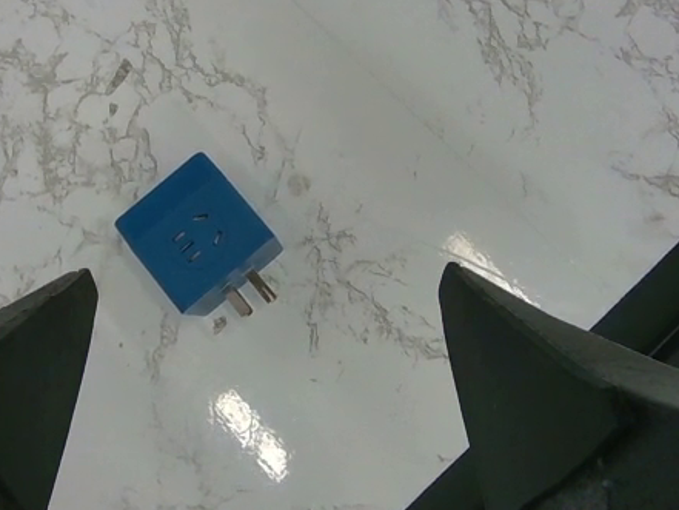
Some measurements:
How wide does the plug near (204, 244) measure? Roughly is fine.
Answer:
roughly 6 centimeters
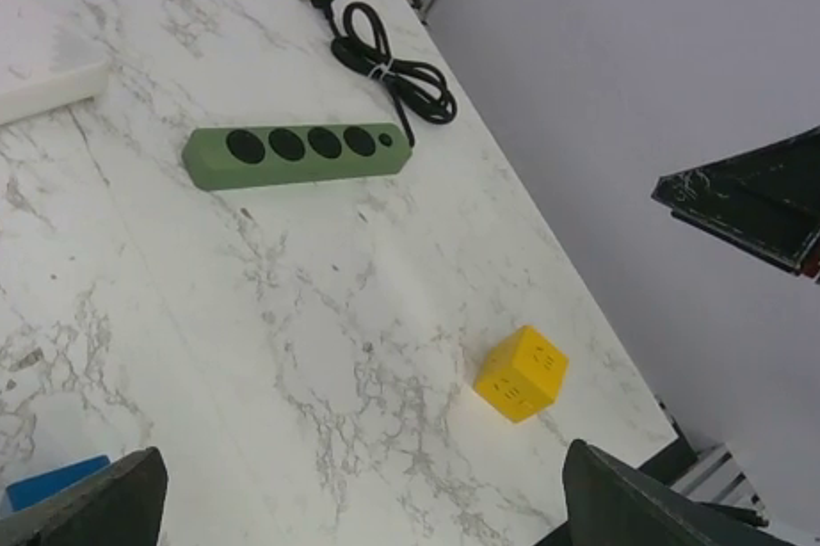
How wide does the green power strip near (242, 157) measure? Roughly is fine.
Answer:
roughly 5 centimeters
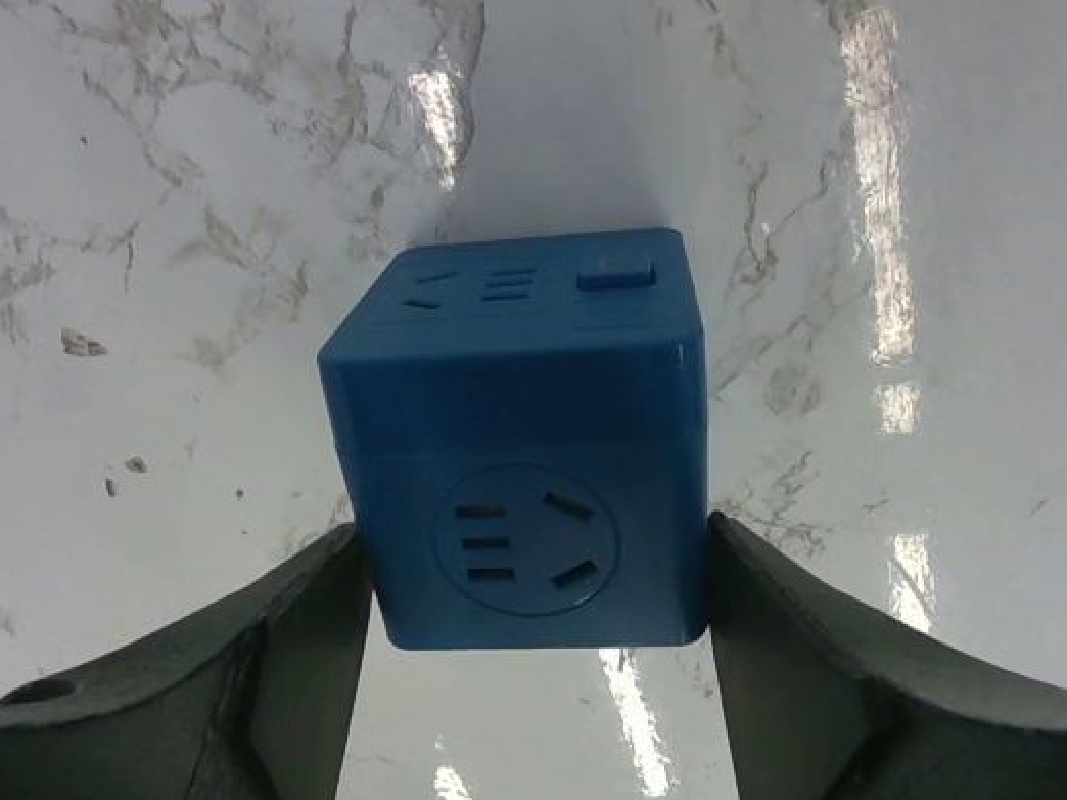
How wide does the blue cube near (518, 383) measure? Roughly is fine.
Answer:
roughly 6 centimeters
